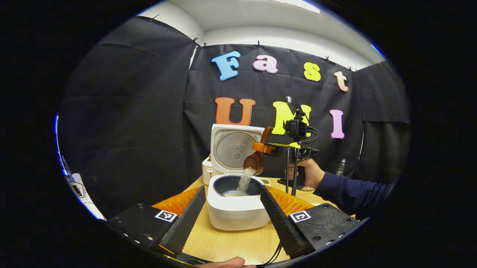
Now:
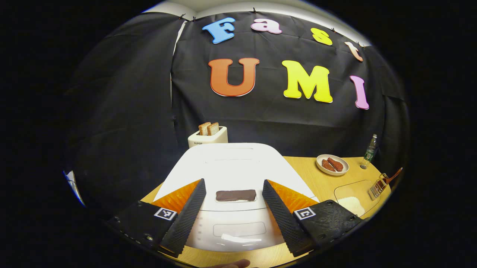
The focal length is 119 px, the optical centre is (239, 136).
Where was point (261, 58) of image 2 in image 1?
[256, 100]
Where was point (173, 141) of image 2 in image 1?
[181, 163]
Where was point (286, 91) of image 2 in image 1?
[273, 129]
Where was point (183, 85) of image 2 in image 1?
[193, 116]
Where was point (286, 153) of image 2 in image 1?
[271, 175]
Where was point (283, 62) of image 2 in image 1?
[274, 103]
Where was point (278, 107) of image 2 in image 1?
[267, 140]
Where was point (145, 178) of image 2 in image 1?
[154, 190]
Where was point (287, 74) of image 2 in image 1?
[275, 114]
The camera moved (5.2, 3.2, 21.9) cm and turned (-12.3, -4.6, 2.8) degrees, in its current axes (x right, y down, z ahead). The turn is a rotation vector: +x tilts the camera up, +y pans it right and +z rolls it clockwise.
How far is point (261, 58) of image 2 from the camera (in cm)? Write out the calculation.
Match in image 1: (256, 100)
Lens distortion: too large to triangulate
Depth ≈ 57.0 cm
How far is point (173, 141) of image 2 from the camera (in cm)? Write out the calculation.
Match in image 1: (181, 163)
Lens distortion: too large to triangulate
Depth ≈ 71.3 cm
